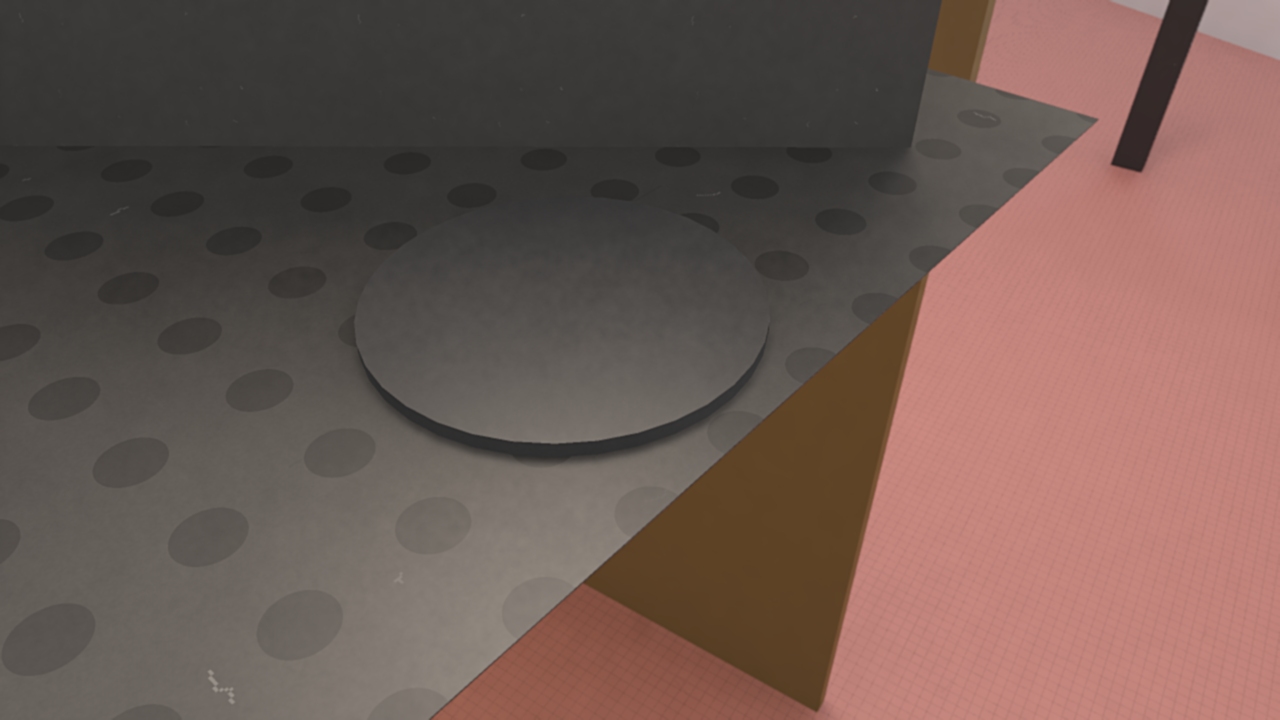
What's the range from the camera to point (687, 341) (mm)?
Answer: 222 millimetres
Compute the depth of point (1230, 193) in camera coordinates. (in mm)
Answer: 2180 millimetres
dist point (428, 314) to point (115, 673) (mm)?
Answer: 101 millimetres
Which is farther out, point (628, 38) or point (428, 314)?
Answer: Point (628, 38)
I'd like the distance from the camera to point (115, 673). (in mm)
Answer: 158 millimetres
